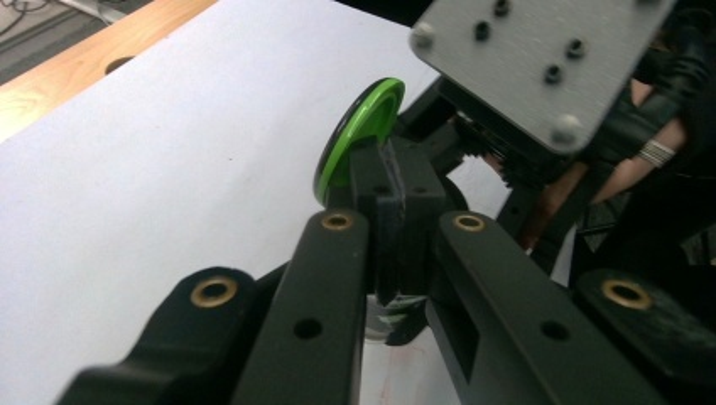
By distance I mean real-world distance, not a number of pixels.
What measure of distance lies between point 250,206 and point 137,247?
0.298 feet

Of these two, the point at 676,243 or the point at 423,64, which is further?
the point at 423,64

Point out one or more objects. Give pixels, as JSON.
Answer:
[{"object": "green-rimmed black disc", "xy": [357, 135]}]

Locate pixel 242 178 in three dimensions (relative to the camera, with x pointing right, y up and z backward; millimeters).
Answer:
(-105, 22, -331)

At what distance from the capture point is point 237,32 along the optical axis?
0.460m

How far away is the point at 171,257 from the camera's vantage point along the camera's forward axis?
0.281 meters

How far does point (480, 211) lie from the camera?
0.338 metres

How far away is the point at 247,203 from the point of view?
0.316 metres

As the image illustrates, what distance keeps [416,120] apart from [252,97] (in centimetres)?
27.7

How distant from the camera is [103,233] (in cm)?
28.6

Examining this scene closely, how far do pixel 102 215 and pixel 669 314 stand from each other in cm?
35.1

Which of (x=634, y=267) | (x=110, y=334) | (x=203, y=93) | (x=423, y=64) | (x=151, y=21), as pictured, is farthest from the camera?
(x=151, y=21)

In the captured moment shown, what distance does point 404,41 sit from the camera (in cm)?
48.9

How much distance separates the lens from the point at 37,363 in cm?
23.2

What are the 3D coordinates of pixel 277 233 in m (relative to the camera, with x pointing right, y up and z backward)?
(-0.066, -0.025, -0.303)

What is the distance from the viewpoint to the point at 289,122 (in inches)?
14.85

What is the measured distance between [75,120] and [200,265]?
0.210 meters

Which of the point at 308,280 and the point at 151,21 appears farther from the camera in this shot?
the point at 151,21
